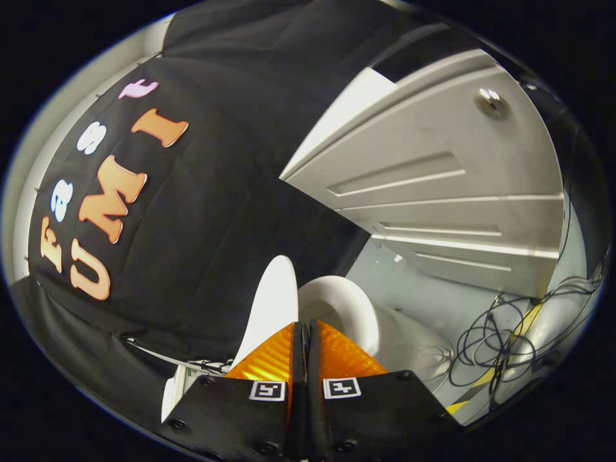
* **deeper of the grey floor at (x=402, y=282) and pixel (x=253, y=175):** Pixel (x=253, y=175)
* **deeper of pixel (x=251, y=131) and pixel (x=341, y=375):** Pixel (x=251, y=131)
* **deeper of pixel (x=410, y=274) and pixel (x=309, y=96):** Pixel (x=309, y=96)
